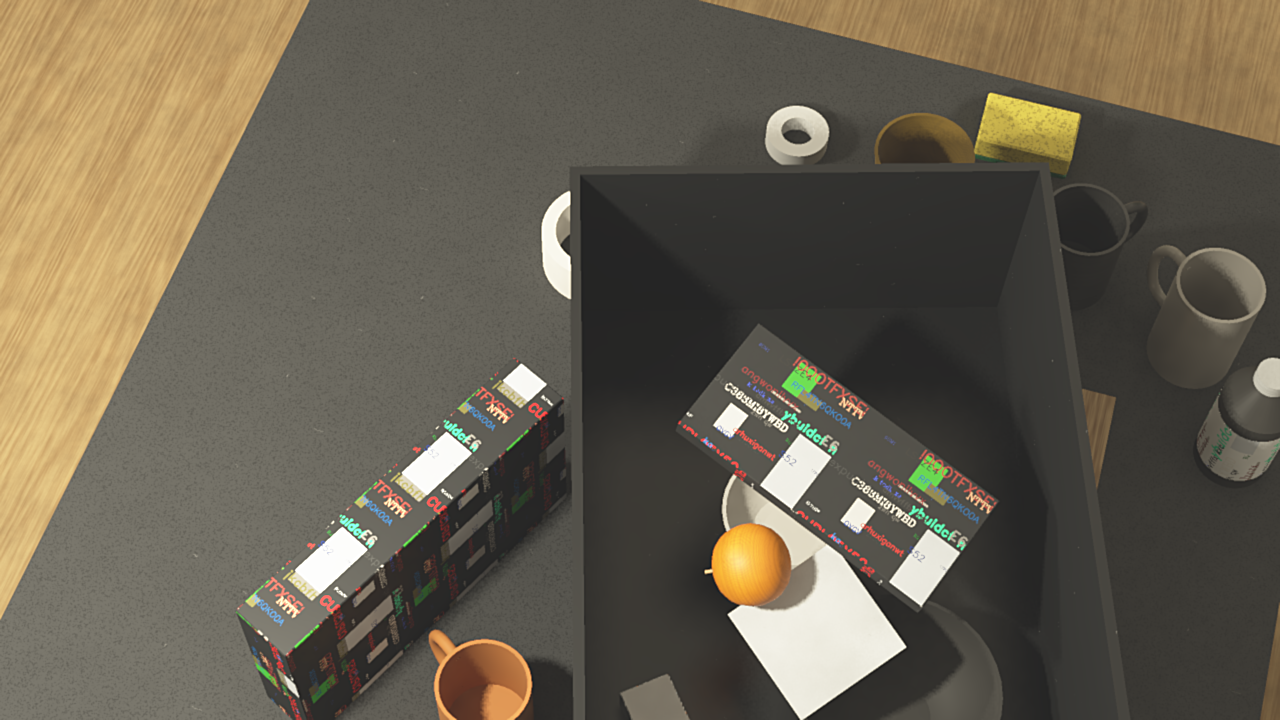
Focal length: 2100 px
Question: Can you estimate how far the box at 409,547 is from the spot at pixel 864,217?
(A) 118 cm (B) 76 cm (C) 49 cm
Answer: C

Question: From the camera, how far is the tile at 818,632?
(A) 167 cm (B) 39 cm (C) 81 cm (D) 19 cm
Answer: A

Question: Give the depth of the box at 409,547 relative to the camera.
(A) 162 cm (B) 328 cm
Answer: A

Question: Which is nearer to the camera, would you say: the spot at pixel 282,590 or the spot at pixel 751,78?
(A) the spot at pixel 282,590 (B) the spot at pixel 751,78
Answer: A

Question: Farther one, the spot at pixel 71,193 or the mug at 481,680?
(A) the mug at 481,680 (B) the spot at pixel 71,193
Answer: B

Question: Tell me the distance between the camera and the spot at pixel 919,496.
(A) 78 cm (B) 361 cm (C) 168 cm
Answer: C

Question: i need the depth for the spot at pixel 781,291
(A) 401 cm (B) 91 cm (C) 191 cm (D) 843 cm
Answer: C

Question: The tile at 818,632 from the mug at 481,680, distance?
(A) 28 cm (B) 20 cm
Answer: A

